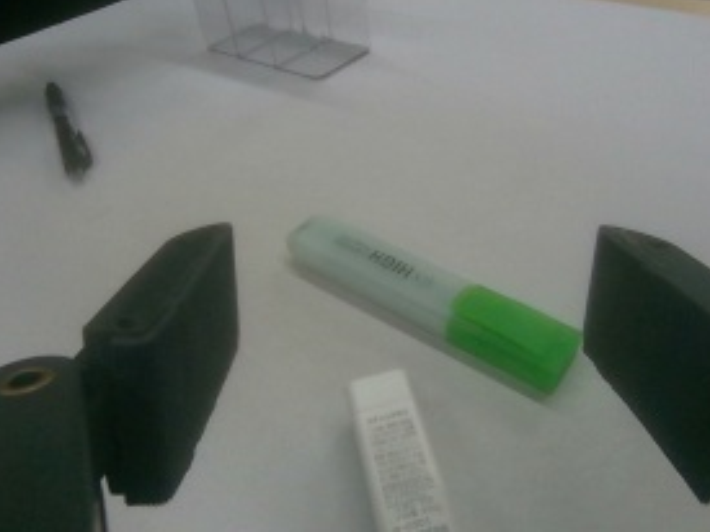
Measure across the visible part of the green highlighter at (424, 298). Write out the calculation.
Real size ≈ 11.7 cm
Opposite edges: (294, 233), (567, 369)
Apparent size = √((567 − 294)² + (369 − 233)²) = 305 px
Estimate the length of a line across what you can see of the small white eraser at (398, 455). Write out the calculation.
Real size ≈ 1.7 cm
Opposite edges: (366, 464), (429, 448)
Apparent size = √((429 − 366)² + (464 − 448)²) = 65 px
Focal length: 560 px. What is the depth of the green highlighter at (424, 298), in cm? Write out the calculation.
Distance from the camera = focal length × real size / apparent size = 560 × 11.7 / 305 = 21.5 cm
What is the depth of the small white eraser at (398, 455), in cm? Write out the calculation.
Distance from the camera = focal length × real size / apparent size = 560 × 1.7 / 65 = 14.6 cm
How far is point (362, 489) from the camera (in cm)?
16.6
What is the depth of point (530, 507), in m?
0.157
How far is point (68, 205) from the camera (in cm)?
29.4
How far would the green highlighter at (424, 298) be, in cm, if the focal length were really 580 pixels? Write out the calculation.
Distance from the camera = focal length × real size / apparent size = 580 × 11.7 / 305 = 22.2 cm
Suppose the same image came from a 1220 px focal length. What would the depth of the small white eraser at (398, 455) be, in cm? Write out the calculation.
Distance from the camera = focal length × real size / apparent size = 1220 × 1.7 / 65 = 31.9 cm
